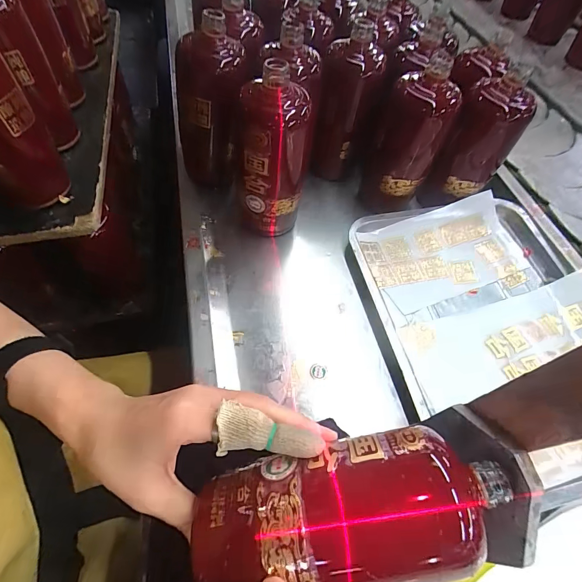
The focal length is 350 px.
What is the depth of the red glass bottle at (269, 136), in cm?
38.7
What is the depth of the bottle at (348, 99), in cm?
46.2
